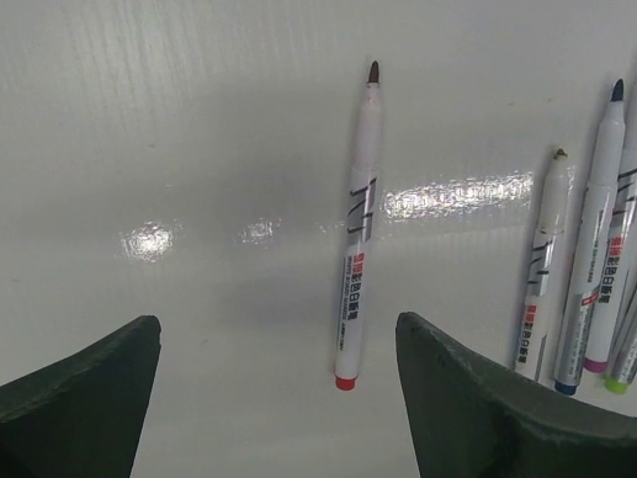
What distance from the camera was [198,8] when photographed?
0.152 m

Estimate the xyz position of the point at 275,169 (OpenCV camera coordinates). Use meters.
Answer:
(-0.016, -0.025, 0.175)

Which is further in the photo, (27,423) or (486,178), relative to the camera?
(486,178)

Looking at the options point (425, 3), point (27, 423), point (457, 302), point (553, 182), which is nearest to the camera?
point (27, 423)

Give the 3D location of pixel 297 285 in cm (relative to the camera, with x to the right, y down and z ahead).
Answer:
(-0.9, 1.9, 19.6)

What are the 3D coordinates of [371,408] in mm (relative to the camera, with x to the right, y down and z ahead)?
(25, 80, 225)

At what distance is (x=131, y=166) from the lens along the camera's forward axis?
173 millimetres

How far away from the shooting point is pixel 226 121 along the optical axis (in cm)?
16.7

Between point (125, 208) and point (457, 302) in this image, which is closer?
point (125, 208)

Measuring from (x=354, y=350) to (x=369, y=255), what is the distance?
0.144 ft

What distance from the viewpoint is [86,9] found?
151mm

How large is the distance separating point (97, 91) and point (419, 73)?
0.360 feet

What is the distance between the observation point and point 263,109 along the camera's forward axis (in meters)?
0.166

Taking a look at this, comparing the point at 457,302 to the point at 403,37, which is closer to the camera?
the point at 403,37

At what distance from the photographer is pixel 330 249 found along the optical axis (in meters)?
0.190

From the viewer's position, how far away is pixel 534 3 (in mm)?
155

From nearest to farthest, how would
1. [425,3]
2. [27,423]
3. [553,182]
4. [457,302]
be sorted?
[27,423], [425,3], [553,182], [457,302]

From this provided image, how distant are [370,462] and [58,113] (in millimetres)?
210

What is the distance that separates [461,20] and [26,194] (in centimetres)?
16.6

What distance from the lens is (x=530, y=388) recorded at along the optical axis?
0.291ft

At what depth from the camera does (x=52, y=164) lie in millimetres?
171

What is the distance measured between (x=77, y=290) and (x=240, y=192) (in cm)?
8.2

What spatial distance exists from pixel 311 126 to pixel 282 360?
0.339 ft
